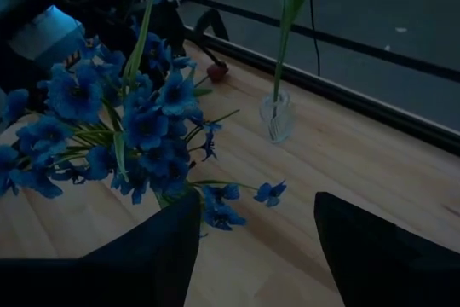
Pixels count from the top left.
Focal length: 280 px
**Distance of the blue flowers at (x=129, y=128) from the gripper fingertips?
A) 26.8 centimeters
B) 108.7 centimeters
C) 54.0 centimeters
D) 13.3 centimeters**
D

